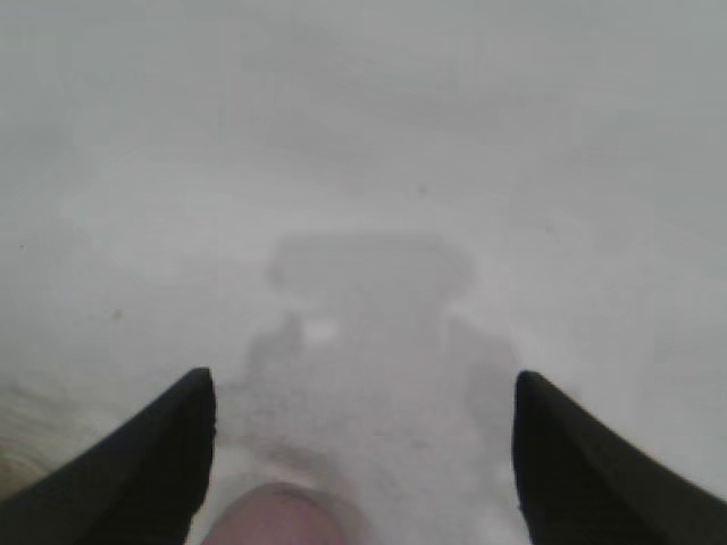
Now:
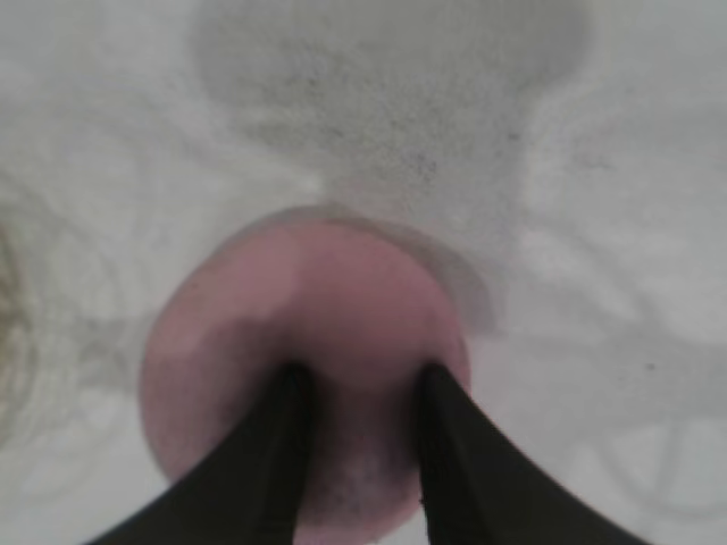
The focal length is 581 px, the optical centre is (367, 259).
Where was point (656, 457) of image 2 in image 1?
out of view
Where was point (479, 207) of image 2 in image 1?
[367, 464]
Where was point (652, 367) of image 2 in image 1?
out of view
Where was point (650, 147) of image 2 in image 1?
[451, 424]
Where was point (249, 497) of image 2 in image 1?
on the gripper
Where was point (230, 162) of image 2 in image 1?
[226, 450]
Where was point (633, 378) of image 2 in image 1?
out of view
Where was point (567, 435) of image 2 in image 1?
out of view
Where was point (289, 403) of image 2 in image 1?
on the gripper
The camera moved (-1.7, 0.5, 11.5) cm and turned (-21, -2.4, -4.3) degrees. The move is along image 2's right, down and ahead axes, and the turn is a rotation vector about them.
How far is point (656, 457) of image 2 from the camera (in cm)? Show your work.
In image 1: out of view, so can't triangulate
Depth by eye ≈ 13.8 cm
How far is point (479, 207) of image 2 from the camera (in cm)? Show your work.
In image 1: (367, 464)
Lens distortion: small
With the camera's turn undone = (367, 464) rotated by (21, 2.4, 4.3) degrees = (384, 244)
Shift in x = 384 − 479 = -95 px
Pixels from centre = 384 − 367 = 17 px
Depth = (focal length × move right − pixels from centre × move ahead) ÷ shift = (581 × (-1.7) − 17 × 11.5) ÷ (-95) = (-987.7 − 195.5) ÷ (-95) = -1183.2 ÷ (-95) = 12.5 cm
